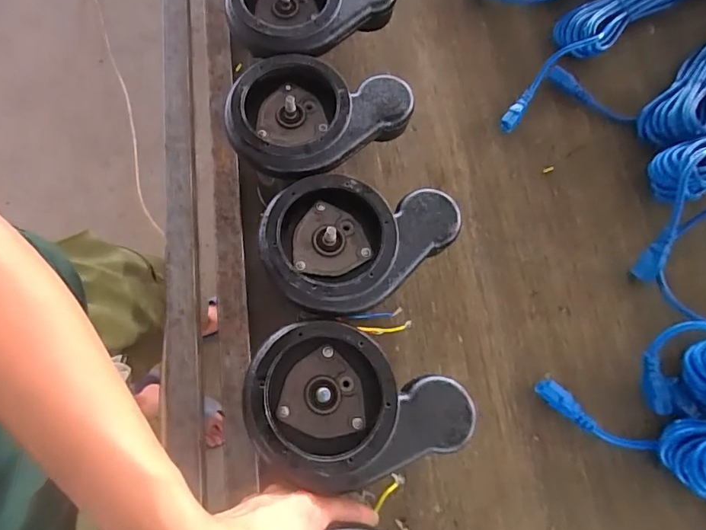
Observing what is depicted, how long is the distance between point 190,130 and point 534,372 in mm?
509

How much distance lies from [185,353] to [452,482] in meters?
0.319

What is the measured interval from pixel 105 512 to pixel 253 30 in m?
0.411

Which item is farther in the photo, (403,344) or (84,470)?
(403,344)

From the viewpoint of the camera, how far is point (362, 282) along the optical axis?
0.382m

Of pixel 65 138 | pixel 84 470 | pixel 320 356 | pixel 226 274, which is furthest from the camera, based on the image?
pixel 65 138

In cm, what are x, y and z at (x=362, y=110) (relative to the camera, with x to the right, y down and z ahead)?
(0.7, -14.1, 42.3)

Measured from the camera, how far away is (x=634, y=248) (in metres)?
0.642

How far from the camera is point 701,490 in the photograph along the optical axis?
0.541 m

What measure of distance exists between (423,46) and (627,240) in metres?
0.387

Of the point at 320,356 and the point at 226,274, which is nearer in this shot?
the point at 320,356

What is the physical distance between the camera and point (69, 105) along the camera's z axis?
5.091 feet

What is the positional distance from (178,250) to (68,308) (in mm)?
303

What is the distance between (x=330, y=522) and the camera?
34.8 centimetres

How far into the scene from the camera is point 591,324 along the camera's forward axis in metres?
0.606

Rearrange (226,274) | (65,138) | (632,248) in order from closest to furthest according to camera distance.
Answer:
1. (226,274)
2. (632,248)
3. (65,138)

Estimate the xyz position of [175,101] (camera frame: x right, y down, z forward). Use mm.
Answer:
(-238, -219, 588)

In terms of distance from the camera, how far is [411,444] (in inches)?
14.42

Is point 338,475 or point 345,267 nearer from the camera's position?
point 338,475

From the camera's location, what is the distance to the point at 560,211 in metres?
0.659

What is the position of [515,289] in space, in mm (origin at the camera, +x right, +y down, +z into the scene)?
(191, 27, 606)

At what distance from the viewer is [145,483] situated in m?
0.254

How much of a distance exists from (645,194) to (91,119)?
1.603 metres
